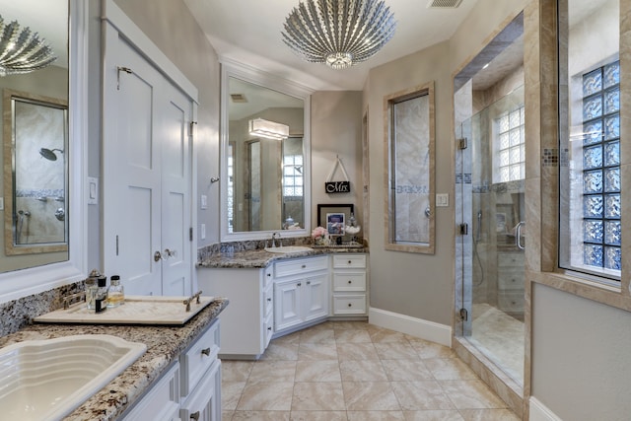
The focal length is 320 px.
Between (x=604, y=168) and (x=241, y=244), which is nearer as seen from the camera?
(x=604, y=168)

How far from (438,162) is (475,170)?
0.32 m

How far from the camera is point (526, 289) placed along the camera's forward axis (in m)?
1.73

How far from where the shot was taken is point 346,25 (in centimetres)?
171

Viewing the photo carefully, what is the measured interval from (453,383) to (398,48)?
277 centimetres

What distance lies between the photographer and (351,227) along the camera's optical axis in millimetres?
3668

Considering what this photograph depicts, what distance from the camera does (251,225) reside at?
3.25 meters

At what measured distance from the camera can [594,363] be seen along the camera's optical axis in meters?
1.31

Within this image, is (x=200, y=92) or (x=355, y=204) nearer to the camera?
(x=200, y=92)

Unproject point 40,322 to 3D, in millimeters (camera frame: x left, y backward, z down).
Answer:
(881, -1013, 361)

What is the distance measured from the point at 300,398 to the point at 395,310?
4.74 ft

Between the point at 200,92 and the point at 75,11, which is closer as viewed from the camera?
the point at 75,11

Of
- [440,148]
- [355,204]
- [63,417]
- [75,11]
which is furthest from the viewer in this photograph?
[355,204]

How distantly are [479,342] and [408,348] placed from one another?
56 cm

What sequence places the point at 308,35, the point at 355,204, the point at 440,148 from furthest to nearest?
the point at 355,204, the point at 440,148, the point at 308,35

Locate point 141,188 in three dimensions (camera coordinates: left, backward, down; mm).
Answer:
(944, -1712, -118)

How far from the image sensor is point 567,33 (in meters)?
1.59

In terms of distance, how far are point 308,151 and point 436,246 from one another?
180 cm

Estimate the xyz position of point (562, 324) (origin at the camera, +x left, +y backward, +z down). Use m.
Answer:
(-1.17, -1.49, 0.54)

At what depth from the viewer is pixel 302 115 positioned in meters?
3.72

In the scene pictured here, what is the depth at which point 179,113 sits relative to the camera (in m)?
2.19

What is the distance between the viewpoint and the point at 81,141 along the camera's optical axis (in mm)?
1229

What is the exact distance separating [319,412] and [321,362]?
2.00ft
